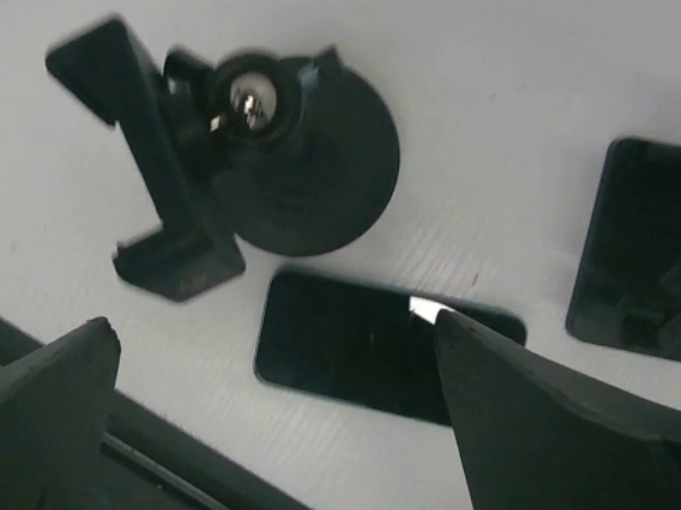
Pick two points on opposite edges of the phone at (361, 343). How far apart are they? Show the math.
Real size ~ 6.8 cm
Edges: (348, 402), (374, 288)
Size in the image = sqrt((374 - 348)**2 + (402 - 288)**2) = 117 px
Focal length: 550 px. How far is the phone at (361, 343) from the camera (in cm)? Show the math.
Depth = focal length * real size / size in the image = 550 * 6.8 / 117 = 32.0 cm
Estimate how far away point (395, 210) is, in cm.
31.2
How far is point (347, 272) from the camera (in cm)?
31.7
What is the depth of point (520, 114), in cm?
30.1
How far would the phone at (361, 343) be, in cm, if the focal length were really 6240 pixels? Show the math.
Depth = focal length * real size / size in the image = 6240 * 6.8 / 117 = 362.7 cm
